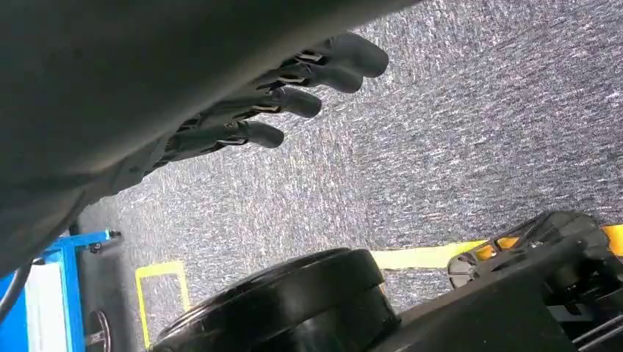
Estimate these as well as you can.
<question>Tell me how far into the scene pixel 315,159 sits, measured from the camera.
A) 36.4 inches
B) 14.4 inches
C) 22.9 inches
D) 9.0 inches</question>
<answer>C</answer>
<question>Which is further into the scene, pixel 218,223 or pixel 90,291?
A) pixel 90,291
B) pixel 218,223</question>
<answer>A</answer>
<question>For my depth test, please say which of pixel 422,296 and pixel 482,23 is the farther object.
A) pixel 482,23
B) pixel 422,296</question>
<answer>B</answer>
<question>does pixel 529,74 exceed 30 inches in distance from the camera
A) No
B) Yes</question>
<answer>A</answer>
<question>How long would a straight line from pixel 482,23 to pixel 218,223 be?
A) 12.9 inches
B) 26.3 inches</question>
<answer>B</answer>
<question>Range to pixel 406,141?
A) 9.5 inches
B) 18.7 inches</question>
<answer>B</answer>
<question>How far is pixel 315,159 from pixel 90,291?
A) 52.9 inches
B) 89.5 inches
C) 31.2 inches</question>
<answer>A</answer>
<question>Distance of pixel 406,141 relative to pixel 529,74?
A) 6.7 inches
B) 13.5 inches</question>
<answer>A</answer>
